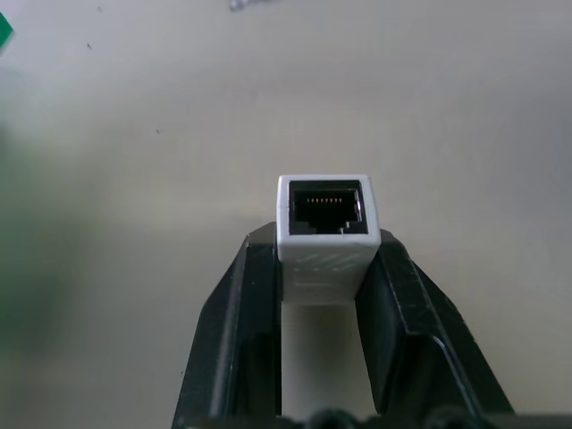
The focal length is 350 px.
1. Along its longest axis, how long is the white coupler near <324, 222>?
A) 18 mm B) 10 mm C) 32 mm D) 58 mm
C) 32 mm
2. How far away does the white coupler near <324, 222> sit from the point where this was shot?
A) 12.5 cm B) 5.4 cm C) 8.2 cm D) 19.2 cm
C) 8.2 cm
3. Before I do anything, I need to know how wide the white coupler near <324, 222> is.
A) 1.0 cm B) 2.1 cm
B) 2.1 cm
